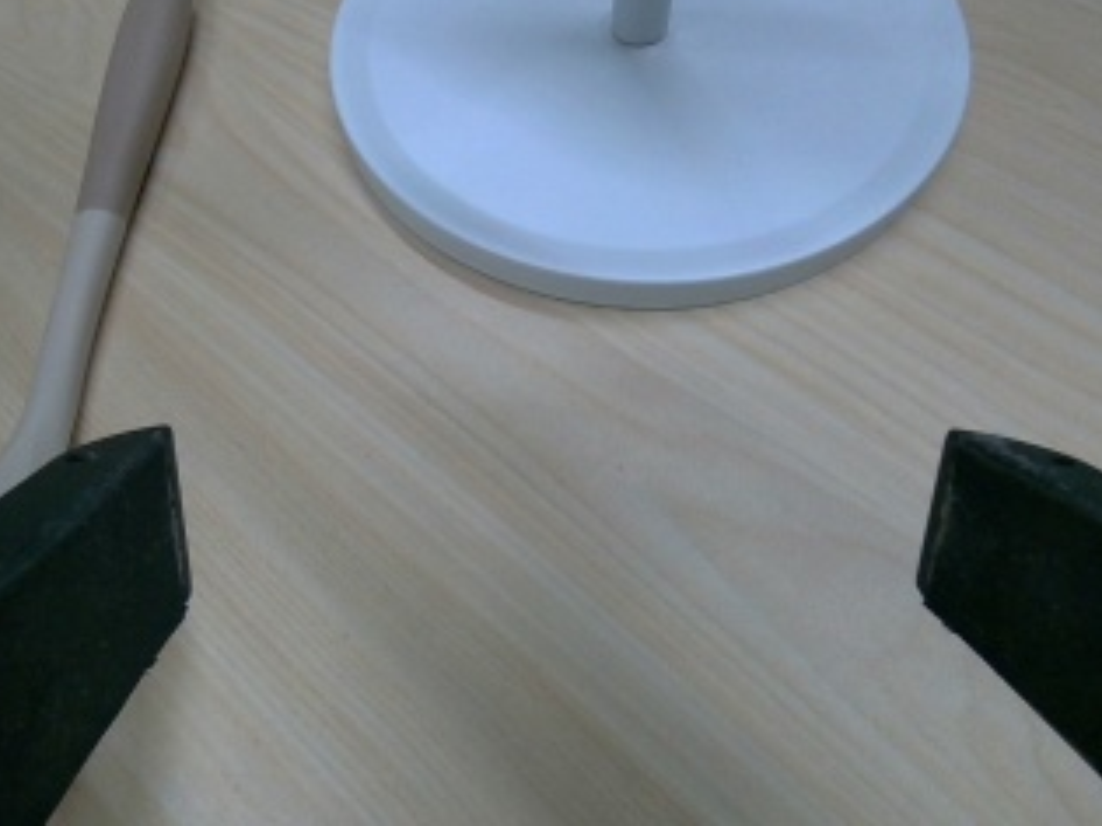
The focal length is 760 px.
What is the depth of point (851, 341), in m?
0.21
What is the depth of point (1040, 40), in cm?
25.7
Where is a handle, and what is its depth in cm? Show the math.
Position in the image: (148, 50)
Opposite edges: (102, 89), (166, 106)
Size in pixels = sqrt((166 - 102)^2 + (106 - 89)^2) = 66 px
True size: about 2.1 cm
Distance from the camera = focal length * true size / size in pixels = 760 * 2.1 / 66 = 24.2 cm
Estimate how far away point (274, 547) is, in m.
0.20
